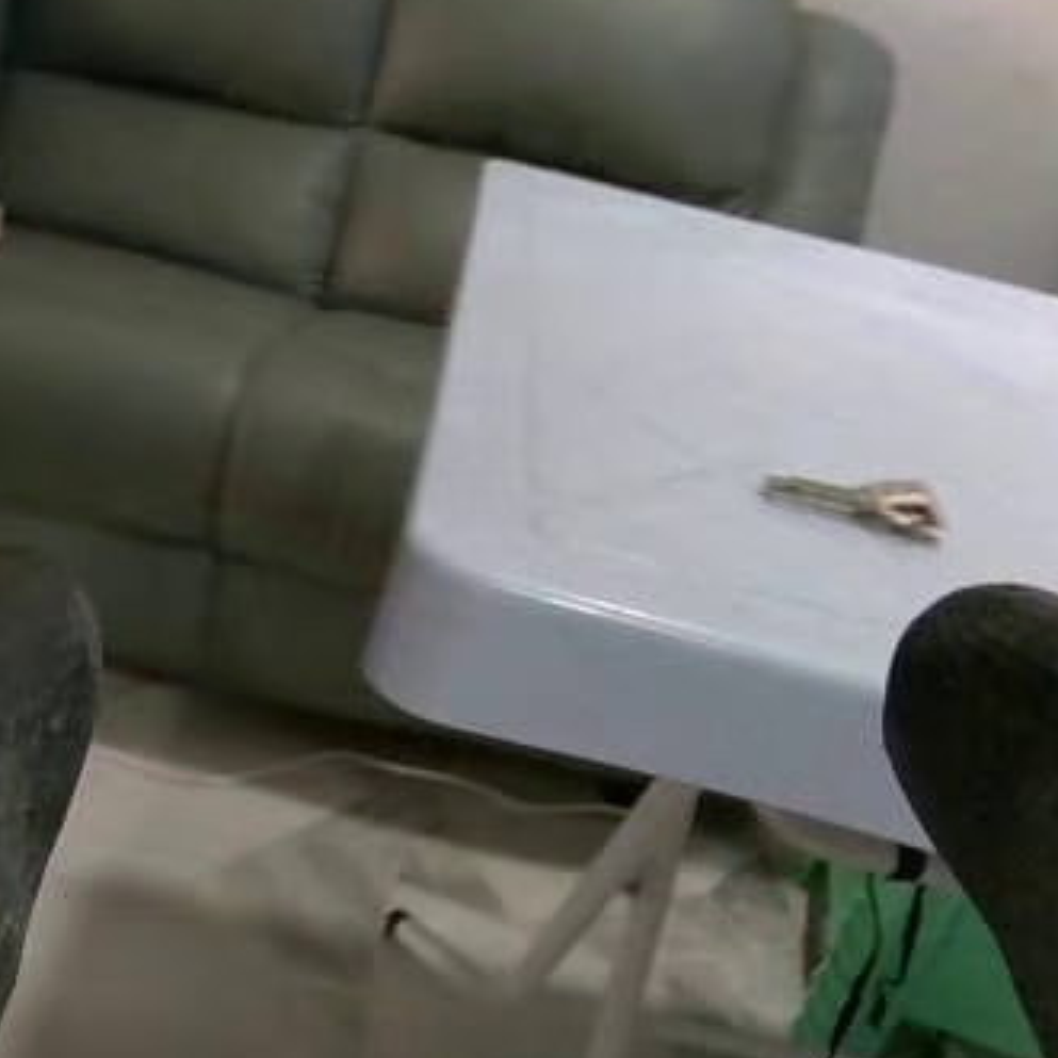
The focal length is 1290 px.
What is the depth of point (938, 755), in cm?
9.6
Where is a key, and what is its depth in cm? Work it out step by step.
Location: (899, 506)
Edge pixels: (792, 476), (942, 519)
Apparent size = √((942 − 792)² + (519 − 476)²) = 156 px
True size ≈ 5.2 cm
Distance from the camera = focal length × true size ÷ apparent size = 1290 × 5.2 ÷ 156 = 43.0 cm
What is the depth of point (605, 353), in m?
0.572
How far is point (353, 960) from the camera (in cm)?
110.5
